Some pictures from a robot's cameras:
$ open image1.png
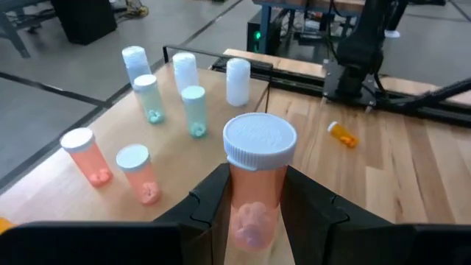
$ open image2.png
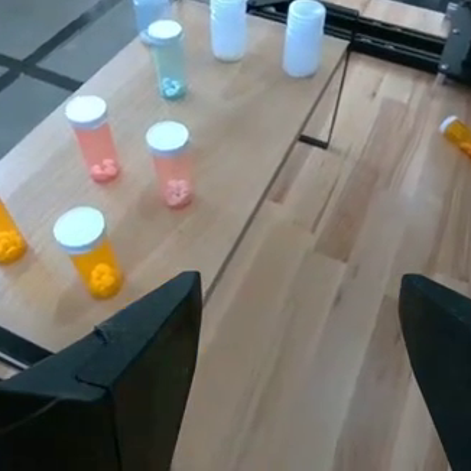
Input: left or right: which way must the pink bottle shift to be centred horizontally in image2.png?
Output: right
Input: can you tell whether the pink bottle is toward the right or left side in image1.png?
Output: left
